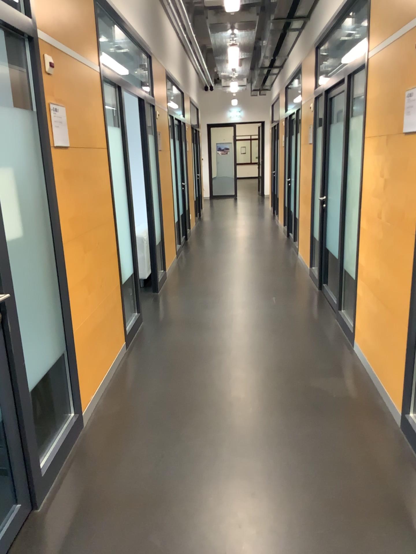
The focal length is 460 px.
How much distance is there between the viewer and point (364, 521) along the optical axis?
192 cm

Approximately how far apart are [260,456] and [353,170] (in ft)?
7.53

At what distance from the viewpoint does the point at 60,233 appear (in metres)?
2.40

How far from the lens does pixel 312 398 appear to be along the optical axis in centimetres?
288

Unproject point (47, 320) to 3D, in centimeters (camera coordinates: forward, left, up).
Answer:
(227, 79, -24)

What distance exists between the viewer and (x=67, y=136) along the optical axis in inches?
103

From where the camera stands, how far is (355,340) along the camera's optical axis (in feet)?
10.00

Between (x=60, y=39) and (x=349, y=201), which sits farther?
(x=349, y=201)

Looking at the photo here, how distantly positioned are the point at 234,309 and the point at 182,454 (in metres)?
2.28

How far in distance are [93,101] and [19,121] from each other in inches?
35.4

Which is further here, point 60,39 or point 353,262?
point 353,262

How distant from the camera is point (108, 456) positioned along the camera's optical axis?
240cm

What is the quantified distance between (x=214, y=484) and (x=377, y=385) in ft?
4.30

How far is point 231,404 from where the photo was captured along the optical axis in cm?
285

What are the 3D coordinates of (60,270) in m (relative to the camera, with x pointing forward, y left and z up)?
(2.38, 0.76, 0.00)

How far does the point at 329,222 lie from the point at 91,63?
2.48 m

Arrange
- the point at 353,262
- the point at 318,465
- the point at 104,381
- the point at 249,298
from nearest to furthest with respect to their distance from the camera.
the point at 318,465
the point at 104,381
the point at 353,262
the point at 249,298

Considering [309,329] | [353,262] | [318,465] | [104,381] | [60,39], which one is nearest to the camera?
[318,465]

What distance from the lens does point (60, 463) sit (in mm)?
2328

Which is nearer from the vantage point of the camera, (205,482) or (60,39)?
(205,482)

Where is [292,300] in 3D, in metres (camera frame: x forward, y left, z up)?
(4.74, -0.88, -0.31)

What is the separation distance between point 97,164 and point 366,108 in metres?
1.71

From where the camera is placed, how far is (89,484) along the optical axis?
2.19 meters
